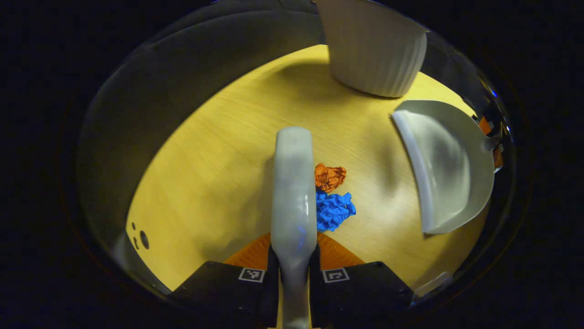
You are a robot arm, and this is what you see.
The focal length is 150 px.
3D dist point 183,94 to point 321,253:
0.378 m
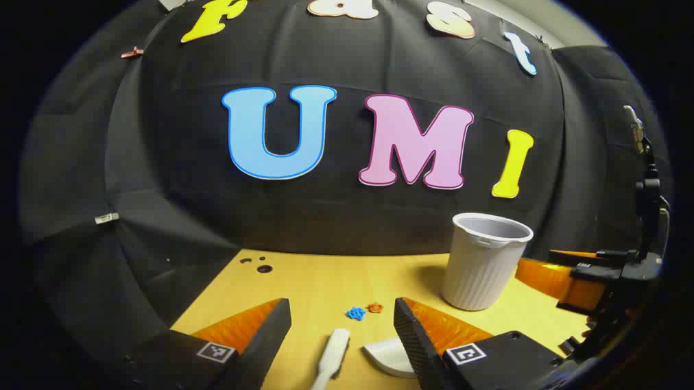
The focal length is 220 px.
3D dist point 493,286 to point 203,261:
0.987 m
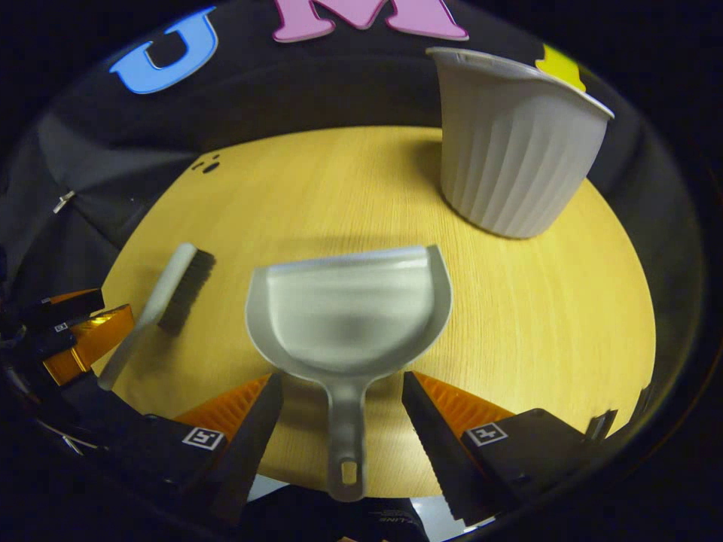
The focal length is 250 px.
3D dist point 525,323 to point 340,201:
0.304 m
